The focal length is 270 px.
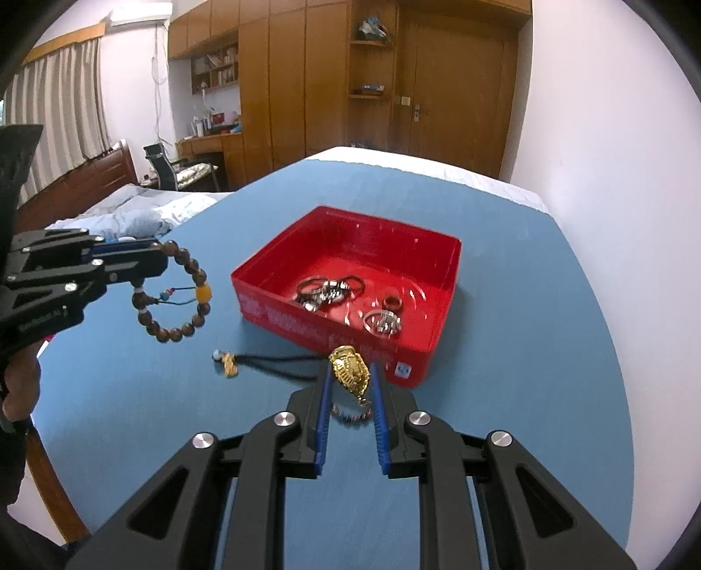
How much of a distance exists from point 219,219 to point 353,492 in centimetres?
60.4

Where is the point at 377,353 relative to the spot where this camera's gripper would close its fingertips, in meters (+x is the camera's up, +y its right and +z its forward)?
(-0.016, 0.025, 0.129)

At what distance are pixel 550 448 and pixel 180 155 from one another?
3.89 meters

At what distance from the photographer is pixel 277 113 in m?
1.93

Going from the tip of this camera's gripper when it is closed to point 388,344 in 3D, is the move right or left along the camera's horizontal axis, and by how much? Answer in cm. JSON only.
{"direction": "right", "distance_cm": 3.3}

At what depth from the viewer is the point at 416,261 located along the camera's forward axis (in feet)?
1.43

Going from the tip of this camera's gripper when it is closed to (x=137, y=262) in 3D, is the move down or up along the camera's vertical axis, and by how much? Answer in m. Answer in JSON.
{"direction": "up", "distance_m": 0.058}

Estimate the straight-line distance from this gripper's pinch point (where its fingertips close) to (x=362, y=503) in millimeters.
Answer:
153

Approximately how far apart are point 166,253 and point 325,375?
128mm

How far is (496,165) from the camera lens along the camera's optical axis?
2.10 m

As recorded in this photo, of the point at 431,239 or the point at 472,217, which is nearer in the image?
the point at 431,239

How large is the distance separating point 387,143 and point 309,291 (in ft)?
7.37

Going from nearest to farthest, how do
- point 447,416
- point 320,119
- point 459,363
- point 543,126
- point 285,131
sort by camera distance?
point 447,416 < point 459,363 < point 543,126 < point 320,119 < point 285,131

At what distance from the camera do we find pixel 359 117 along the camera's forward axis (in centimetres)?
199.6

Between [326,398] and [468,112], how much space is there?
2.74 meters

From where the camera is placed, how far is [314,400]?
0.09 meters

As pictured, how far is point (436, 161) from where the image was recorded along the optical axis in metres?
2.32

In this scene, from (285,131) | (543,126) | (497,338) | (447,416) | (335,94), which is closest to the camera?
(447,416)

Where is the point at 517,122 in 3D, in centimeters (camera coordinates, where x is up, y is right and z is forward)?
(140.7, 132.9, 149.6)

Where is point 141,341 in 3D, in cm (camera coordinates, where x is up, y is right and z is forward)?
(-6.0, -30.2, 29.7)

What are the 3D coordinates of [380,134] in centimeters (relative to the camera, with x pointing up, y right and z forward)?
(146.5, 26.0, 206.5)

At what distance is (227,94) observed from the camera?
2.36 meters

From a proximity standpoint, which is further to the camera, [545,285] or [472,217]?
[472,217]

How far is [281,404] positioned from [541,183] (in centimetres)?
142.3

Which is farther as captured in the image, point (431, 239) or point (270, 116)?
point (270, 116)

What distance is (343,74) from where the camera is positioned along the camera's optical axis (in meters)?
1.55

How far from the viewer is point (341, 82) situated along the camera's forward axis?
1601 mm
